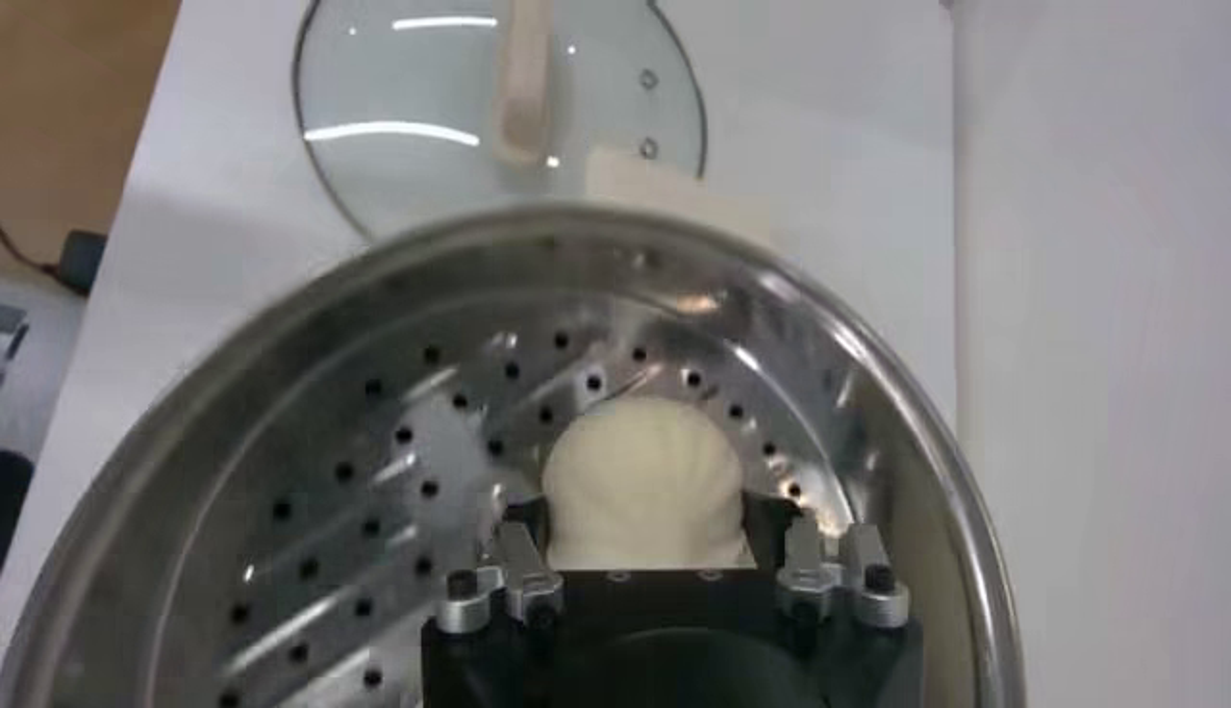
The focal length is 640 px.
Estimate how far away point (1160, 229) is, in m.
0.41
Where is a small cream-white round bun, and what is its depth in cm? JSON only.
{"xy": [643, 478], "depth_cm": 22.6}
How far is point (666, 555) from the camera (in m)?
0.22
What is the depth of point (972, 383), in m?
0.50
